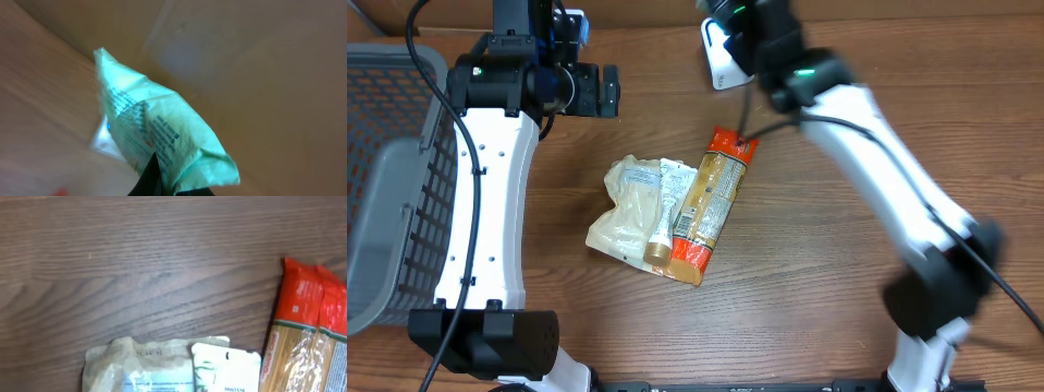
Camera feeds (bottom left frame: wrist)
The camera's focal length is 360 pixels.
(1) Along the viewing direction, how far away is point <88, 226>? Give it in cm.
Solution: 36.4 cm
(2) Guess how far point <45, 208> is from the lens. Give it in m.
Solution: 0.357 m
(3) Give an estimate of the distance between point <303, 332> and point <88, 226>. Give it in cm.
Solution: 23.1 cm
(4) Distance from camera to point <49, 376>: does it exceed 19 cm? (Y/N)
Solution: Y
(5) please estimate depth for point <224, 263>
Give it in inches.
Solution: 15.3 in
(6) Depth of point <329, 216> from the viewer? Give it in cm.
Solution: 41.7 cm
